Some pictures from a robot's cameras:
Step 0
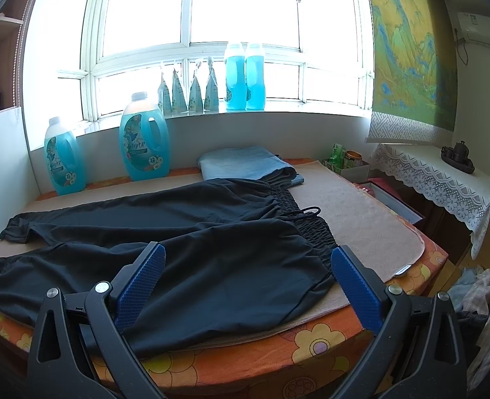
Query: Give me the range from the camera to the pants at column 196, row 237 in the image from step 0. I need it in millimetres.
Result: about 295 mm
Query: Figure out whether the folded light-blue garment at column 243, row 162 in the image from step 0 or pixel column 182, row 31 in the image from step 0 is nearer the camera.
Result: the folded light-blue garment at column 243, row 162 in the image from step 0
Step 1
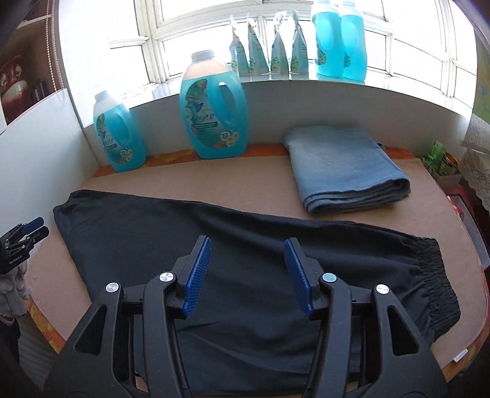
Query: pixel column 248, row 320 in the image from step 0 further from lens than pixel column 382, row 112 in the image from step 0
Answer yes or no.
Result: no
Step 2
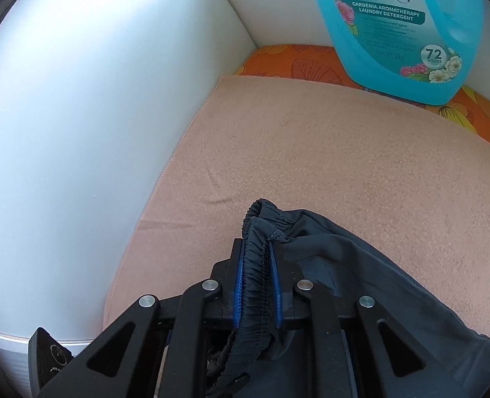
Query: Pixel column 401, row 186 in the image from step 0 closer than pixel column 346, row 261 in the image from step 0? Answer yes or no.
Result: no
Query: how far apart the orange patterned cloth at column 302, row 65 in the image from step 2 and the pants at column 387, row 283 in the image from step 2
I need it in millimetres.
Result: about 263 mm
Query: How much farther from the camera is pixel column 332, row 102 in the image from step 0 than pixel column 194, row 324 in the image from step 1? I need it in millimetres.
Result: 1321 mm
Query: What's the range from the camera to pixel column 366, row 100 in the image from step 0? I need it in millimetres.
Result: about 1494 mm
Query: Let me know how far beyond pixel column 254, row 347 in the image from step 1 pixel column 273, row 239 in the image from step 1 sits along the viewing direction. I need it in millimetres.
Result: about 111 mm
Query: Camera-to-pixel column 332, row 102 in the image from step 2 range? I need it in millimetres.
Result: about 183 mm
